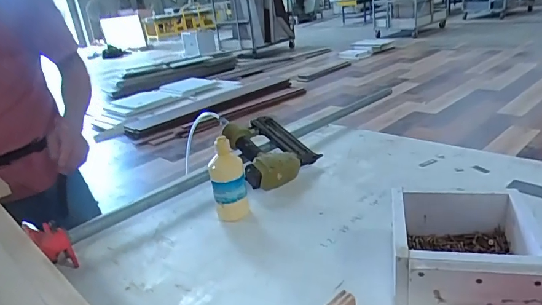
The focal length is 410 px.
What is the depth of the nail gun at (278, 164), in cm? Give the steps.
Opposite edges: (258, 117), (292, 180)
Physical size ≈ 18.4 cm
Size in the image = √((292 − 258)² + (180 − 117)²) = 72 px
Depth = focal length × physical size / size in the image = 410 × 18.4 / 72 = 104.8 cm
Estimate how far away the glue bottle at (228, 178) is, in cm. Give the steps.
Opposite edges: (219, 135), (237, 220)
Physical size ≈ 17.8 cm
Size in the image = √((237 − 219)² + (220 − 135)²) = 87 px
Depth = focal length × physical size / size in the image = 410 × 17.8 / 87 = 83.9 cm
